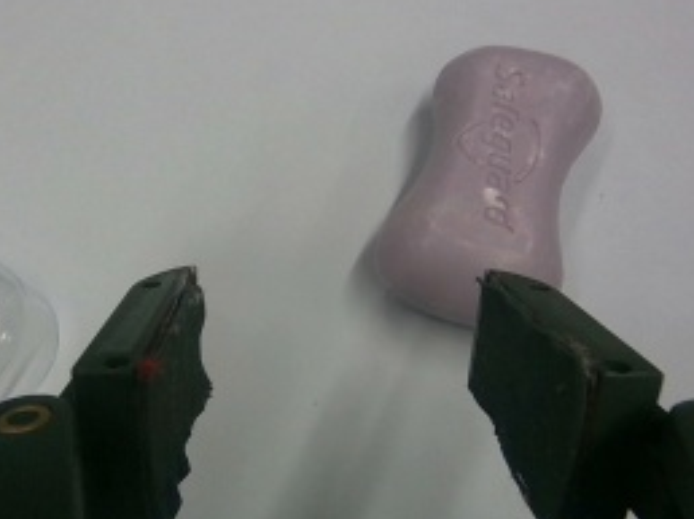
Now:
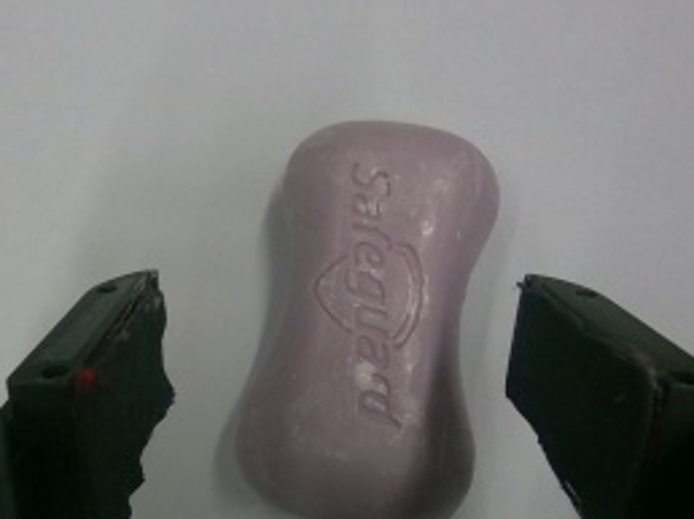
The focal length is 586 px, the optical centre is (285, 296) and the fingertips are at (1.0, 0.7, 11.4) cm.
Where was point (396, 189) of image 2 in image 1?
[527, 84]
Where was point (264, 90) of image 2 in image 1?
[419, 36]
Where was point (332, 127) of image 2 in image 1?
[477, 48]
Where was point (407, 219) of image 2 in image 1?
[534, 103]
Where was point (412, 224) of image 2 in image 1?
[537, 107]
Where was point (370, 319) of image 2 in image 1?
[498, 162]
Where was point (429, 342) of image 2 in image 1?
[540, 187]
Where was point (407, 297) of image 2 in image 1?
[527, 152]
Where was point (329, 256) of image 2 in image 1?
[471, 120]
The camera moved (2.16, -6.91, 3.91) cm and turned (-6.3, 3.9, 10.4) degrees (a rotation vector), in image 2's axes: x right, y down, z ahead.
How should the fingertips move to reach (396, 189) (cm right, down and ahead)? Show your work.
In image 1: (527, 84)
Lens distortion: small
Corrected for the turn = (527, 84) rotated by (6.3, -3.9, -10.4) degrees = (444, -24)
Parallax in y = -24 - 189 = -213 px
Pixels from centre = -24 - 296 = -320 px
Depth = (focal length * move down - pixels from centre * move ahead) / parallax = (586 * (-6.91) - (-320) * 3.91) / (-213) = (-4049.26 - (-1251.2)) / (-213) = -2798.06 / (-213) = 13.1 cm
Right of the camera = (x - centre x) * depth / focal length = (396 - 285) * 13.1 / 586 = 2.5 cm
Down from the camera = (y - centre y) * depth / focal length = (189 - 296) * 13.1 / 586 = -2.4 cm
Offset = (right, down, depth) - fingertips = (2.5, -2.4, 13.1) - (1.0, 0.7, 11.4) = (1.5, -3.1, 1.7) cm
Would closing now pinch that exact spot? no
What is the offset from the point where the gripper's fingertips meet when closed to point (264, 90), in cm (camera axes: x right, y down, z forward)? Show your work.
In image 1: (419, 36)
Lens distortion: small
Corrected for the turn = (419, 36) rotated by (6.3, -3.9, -10.4) degrees = (327, -60)
Parallax in y = -60 - 90 = -150 px
Pixels from centre = -60 - 296 = -356 px
Depth = (focal length * move down - pixels from centre * move ahead) / parallax = (586 * (-6.91) - (-356) * 3.91) / (-150) = (-4049.26 - (-1391.96)) / (-150) = -2657.3 / (-150) = 17.7 cm
Right of the camera = (x - centre x) * depth / focal length = (264 - 285) * 17.7 / 586 = -0.6 cm
Down from the camera = (y - centre y) * depth / focal length = (90 - 296) * 17.7 / 586 = -6.2 cm
Offset = (right, down, depth) - fingertips = (-0.6, -6.2, 17.7) - (1.0, 0.7, 11.4) = (-1.6, -6.9, 6.3) cm
Would closing now pinch that exact spot? no
